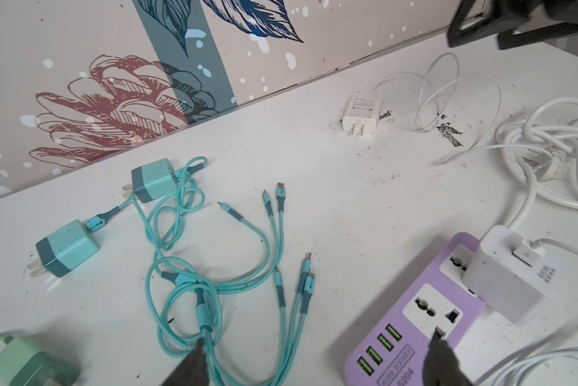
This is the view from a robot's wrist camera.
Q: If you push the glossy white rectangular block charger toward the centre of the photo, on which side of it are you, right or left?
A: right
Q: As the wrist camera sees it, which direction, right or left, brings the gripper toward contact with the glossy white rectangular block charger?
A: right
